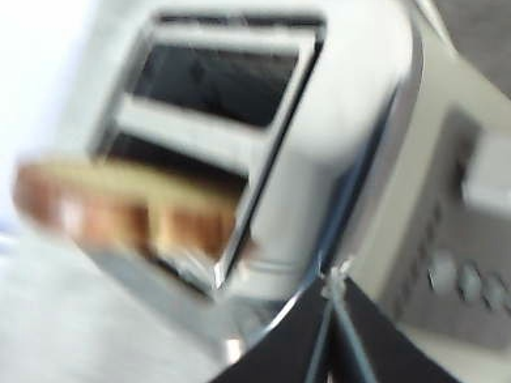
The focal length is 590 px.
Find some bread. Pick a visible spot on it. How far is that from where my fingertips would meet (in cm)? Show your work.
Where the fingertips would meet: at (342, 286), depth ≈ 13.4 cm
Bread: at (105, 204), depth ≈ 21.2 cm
Ahead = object depth - fingertip depth = 21.2 - 13.4 = 7.8 cm
Right of the fingertips ≈ -8.5 cm
Down from the fingertips ≈ -1.5 cm
Distance = √(ahead² + right² + down²) = √(7.8² + (-8.5)² + (-1.5)²) = 11.6 cm
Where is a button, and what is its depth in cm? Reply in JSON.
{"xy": [442, 260], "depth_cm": 23.1}
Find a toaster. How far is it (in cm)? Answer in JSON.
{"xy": [383, 165], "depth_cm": 20.1}
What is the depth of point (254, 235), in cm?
22.3
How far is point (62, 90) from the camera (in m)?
0.969
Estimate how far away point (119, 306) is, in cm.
63.4
